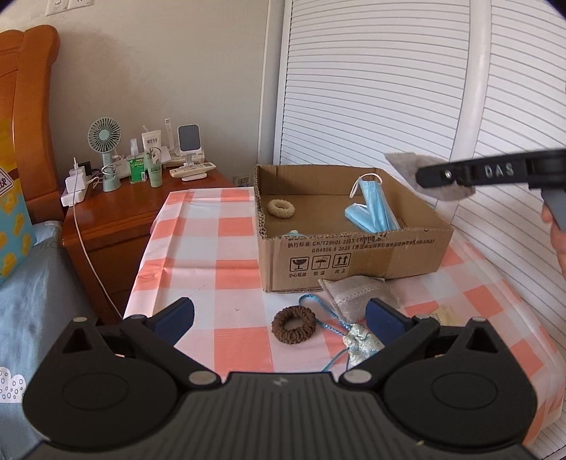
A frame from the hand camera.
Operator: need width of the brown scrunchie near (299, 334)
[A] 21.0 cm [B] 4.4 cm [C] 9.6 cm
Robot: B
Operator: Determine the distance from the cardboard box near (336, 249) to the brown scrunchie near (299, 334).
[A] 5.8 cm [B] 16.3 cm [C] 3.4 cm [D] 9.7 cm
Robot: D
